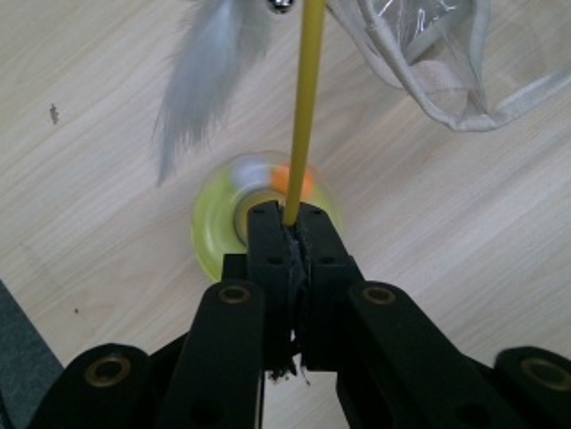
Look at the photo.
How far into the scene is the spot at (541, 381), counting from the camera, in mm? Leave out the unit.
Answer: 59
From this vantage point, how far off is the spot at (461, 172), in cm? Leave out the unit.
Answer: 29.2
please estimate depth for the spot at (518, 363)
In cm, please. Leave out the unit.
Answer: 6.2
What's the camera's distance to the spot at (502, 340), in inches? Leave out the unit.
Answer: 11.4
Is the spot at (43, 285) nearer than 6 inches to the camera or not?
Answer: No
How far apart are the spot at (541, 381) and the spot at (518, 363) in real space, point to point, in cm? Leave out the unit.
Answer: 0.4
